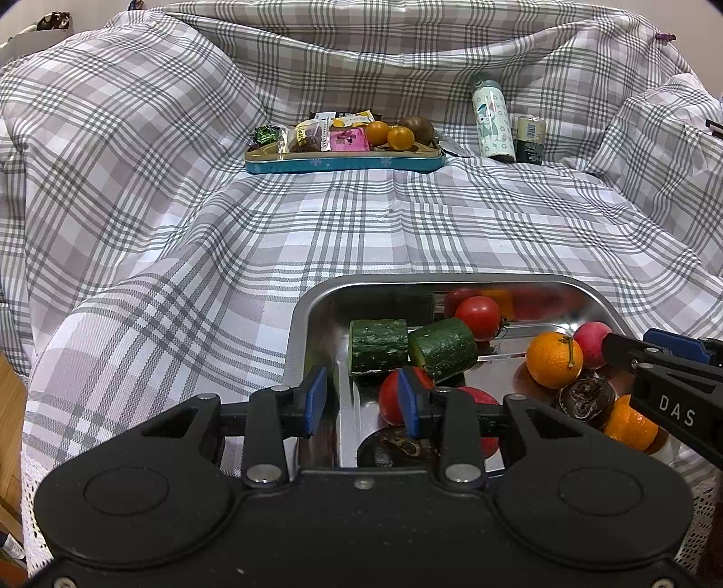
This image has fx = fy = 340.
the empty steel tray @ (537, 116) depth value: No empty steel tray visible
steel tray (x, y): (311, 306)
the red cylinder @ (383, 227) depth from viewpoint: Not in this picture
